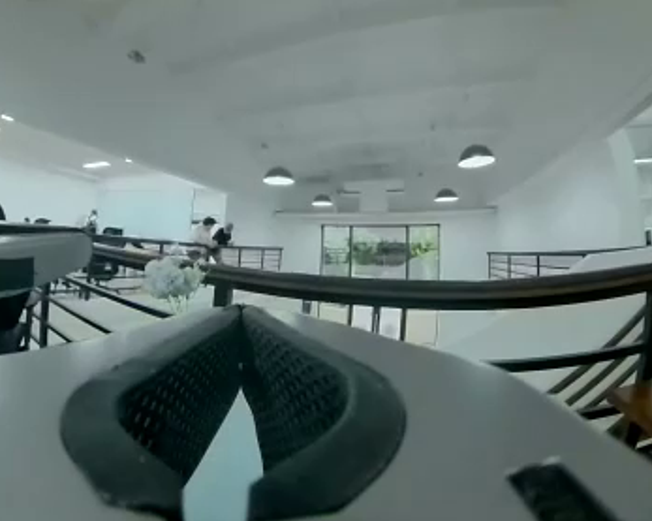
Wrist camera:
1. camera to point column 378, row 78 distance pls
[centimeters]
The camera is 337.0 centimeters from point column 378, row 78.
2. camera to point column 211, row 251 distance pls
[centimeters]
The camera is 529.6 centimeters from point column 211, row 251.
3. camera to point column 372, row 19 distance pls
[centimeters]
The camera is 236.3 centimeters from point column 372, row 19.
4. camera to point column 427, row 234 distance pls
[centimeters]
The camera is 666.8 centimeters from point column 427, row 234.
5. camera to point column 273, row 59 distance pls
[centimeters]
The camera is 290.8 centimeters from point column 273, row 59.
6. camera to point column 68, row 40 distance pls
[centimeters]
The camera is 162.5 centimeters from point column 68, row 40.
